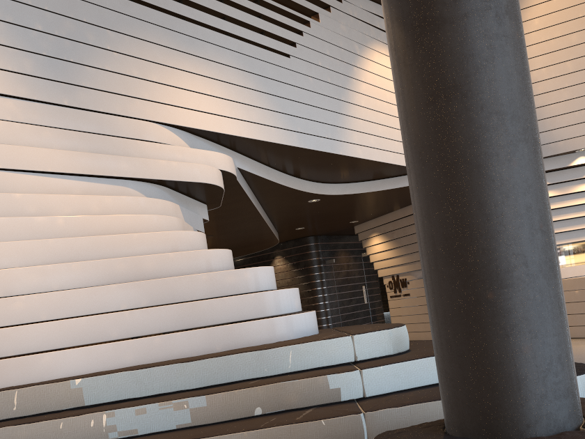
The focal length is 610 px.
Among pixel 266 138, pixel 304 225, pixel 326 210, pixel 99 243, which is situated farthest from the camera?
pixel 304 225

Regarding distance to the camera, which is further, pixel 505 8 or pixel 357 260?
pixel 357 260

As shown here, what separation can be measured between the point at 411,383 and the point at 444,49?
2224 mm

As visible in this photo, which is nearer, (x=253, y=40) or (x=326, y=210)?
(x=253, y=40)

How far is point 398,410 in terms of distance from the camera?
3.04 m

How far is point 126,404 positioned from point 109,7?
349 centimetres

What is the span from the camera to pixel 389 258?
13308 mm

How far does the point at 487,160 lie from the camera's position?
164cm

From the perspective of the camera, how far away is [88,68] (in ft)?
16.5

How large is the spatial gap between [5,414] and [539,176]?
3.02 meters

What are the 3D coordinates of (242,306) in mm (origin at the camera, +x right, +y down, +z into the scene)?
(-331, 580, 4043)

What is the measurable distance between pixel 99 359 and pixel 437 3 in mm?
2792

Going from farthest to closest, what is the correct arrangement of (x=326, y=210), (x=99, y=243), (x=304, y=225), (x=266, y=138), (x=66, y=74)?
(x=304, y=225) → (x=326, y=210) → (x=266, y=138) → (x=66, y=74) → (x=99, y=243)

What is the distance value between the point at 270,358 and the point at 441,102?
2222mm

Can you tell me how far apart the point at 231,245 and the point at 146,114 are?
24.5 ft

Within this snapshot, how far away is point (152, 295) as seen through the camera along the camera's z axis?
3.94 metres

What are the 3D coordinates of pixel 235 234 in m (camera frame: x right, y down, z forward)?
(-1.03, 0.27, 11.04)

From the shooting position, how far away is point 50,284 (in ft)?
12.6

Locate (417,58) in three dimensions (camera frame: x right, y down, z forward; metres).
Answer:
(0.34, -0.43, 1.74)

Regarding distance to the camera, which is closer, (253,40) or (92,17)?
(92,17)

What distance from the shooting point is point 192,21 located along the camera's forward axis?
6.18 m

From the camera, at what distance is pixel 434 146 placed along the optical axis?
1698 millimetres

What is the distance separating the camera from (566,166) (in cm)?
917
